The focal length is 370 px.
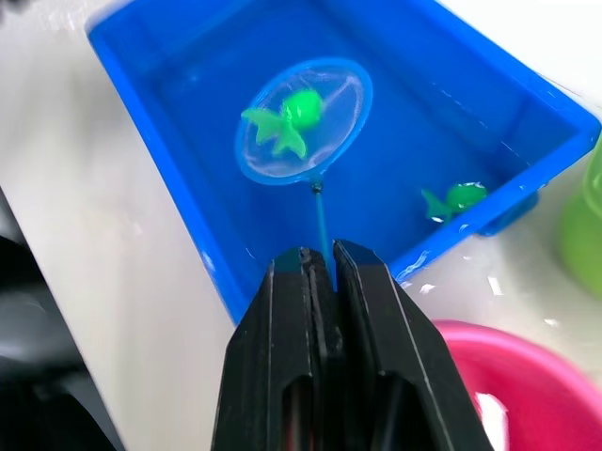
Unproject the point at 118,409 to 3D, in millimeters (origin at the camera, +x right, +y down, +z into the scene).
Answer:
(-128, 130, 256)

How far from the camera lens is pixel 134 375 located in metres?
0.26

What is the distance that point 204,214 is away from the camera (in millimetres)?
203

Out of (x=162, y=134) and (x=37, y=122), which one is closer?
(x=162, y=134)

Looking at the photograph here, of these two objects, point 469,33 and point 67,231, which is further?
point 67,231

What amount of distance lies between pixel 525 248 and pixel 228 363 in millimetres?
223

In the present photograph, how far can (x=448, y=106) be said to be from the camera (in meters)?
0.24

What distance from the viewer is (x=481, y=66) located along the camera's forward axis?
0.20m

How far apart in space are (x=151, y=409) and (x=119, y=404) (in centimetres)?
2.6

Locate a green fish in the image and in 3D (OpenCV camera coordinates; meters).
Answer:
(288, 117), at (-0.006, -0.055, 0.188)

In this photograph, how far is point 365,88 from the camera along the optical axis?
0.17 meters

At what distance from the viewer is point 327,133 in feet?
0.59

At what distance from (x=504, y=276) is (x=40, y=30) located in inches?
22.20

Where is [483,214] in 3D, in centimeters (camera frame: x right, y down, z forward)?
(9.0, -0.5, 17.9)

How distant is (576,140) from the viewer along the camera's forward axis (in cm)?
16.8

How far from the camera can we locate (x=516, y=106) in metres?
0.20

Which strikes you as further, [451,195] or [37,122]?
[37,122]

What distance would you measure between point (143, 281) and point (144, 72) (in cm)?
18.3
